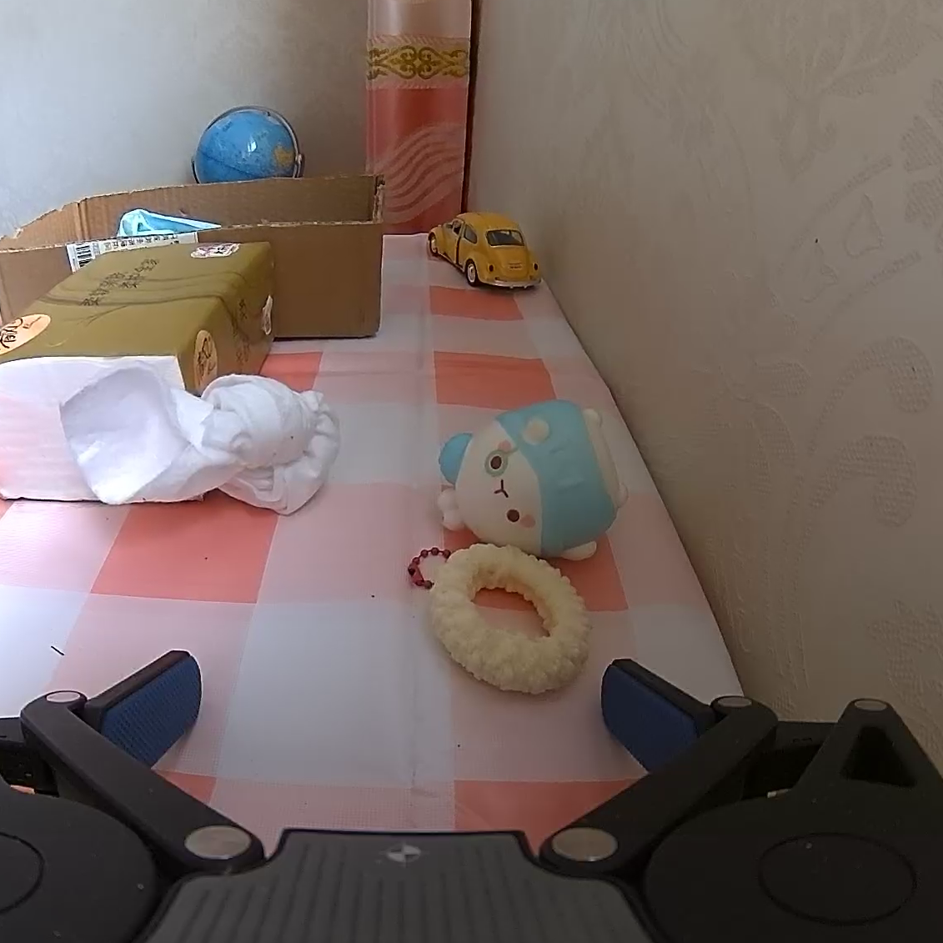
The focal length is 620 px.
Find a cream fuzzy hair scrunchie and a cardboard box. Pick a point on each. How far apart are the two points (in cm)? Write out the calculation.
Cream fuzzy hair scrunchie: pixel (524, 664), depth ≈ 15.0 cm
Cardboard box: pixel (306, 235), depth ≈ 27.8 cm
Gap in the image plane ≈ 19.1 cm
Depth gap = 27.8 - 15.0 = 12.8 cm
Straight-line distance = sqrt(gap in the image plane^2 + depth gap^2) = sqrt(19.1^2 + 12.8^2) = 23.0 cm
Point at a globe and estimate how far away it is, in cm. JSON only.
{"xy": [250, 141], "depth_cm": 93.8}
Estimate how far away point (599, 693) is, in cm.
15.2
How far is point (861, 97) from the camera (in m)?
0.095
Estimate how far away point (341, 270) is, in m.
0.293
